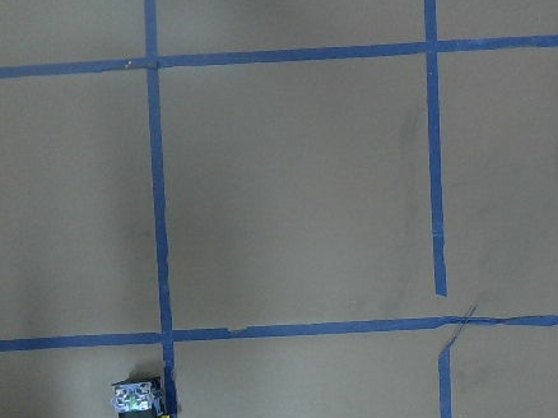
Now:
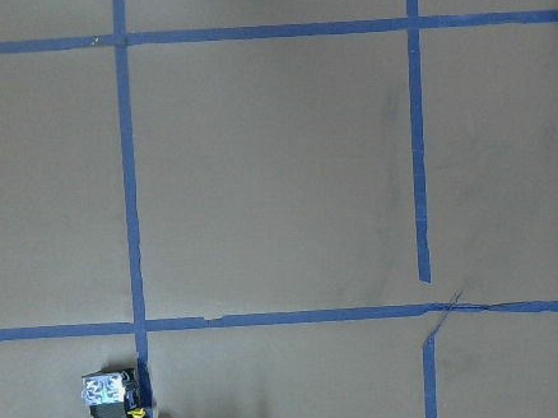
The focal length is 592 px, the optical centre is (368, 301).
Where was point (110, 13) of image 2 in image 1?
[142, 38]
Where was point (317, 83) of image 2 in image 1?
[339, 104]
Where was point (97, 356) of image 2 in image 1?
[126, 364]
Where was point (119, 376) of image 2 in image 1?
[146, 384]
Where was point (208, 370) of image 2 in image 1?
[231, 379]
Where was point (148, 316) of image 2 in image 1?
[174, 327]
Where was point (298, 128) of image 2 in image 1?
[320, 147]
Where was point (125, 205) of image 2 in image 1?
[154, 221]
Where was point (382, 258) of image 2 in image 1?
[400, 272]
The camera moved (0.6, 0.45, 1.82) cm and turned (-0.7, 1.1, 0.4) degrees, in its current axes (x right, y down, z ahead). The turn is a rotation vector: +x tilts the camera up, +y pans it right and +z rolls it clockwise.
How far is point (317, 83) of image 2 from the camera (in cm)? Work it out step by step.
Match in image 1: (339, 104)
Lens distortion: small
With the camera's turn undone = (339, 104) rotated by (0.7, -1.1, -0.4) degrees = (326, 96)
Parallax in y = 96 - 83 = 13 px
Pixels from centre = 96 - 301 = -205 px
Depth = (focal length * move down - pixels from centre * move ahead) / parallax = (592 * 0.45 - (-205) * 1.82) / 13 = (266.4 - (-373.1)) / 13 = 639.5 / 13 = 49.2 cm
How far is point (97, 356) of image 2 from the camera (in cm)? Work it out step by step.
Match in image 1: (126, 364)
Lens distortion: small
With the camera's turn undone = (126, 364) rotated by (0.7, -1.1, -0.4) degrees = (113, 359)
Parallax in x = 113 - 97 = 16 px
Pixels from centre = 113 - 368 = -255 px
Depth = (focal length * move right - pixels from centre * move ahead) / parallax = (592 * 0.6 - (-255) * 1.82) / 16 = (355.2 - (-464.1)) / 16 = 819.3 / 16 = 51.2 cm
